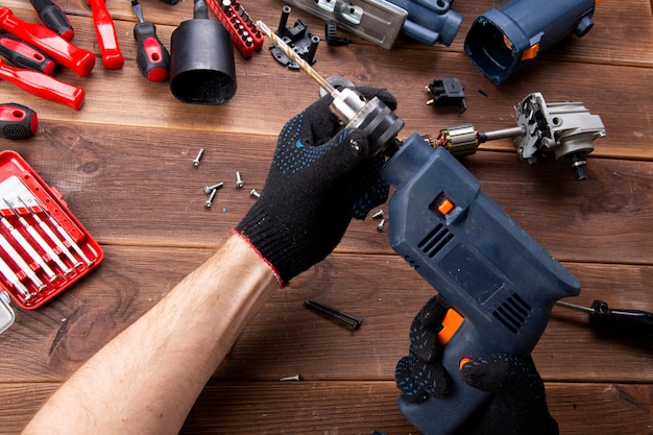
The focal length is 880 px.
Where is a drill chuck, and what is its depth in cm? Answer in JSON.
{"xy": [367, 119], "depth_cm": 77.5}
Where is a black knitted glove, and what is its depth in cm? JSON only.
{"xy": [314, 190], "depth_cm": 80.5}
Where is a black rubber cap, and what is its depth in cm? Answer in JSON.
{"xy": [201, 63], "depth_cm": 89.9}
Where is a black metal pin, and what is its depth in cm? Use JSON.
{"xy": [335, 313], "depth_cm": 89.1}
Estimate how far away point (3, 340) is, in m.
0.84
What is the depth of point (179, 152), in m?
0.93
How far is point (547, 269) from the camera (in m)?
0.76
